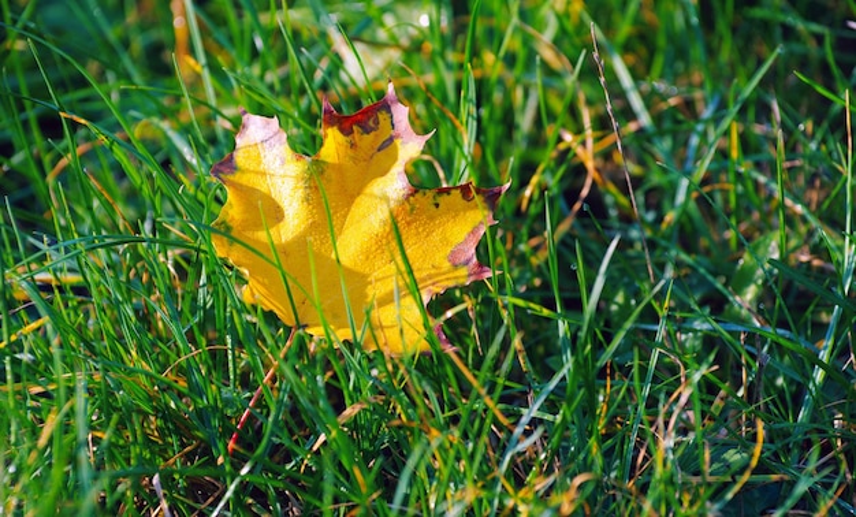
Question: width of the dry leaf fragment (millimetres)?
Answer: Just about 90 mm.

